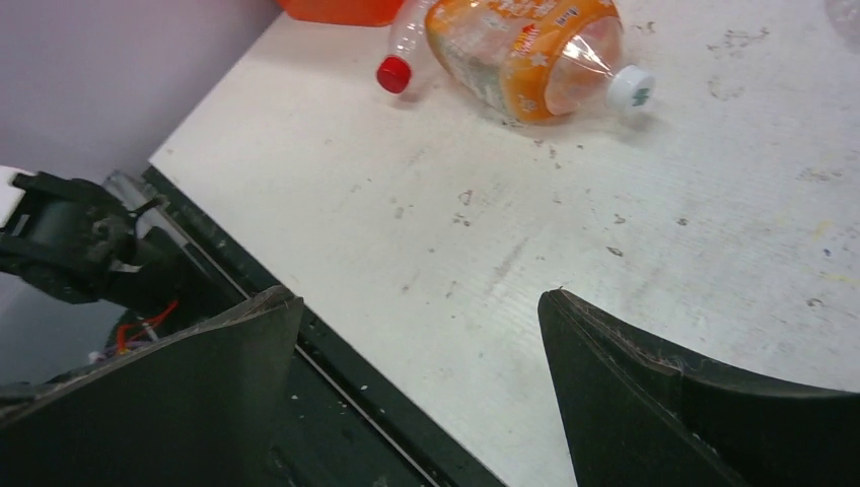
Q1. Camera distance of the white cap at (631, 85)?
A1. 28.5 centimeters

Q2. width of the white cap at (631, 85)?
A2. 2.8 centimeters

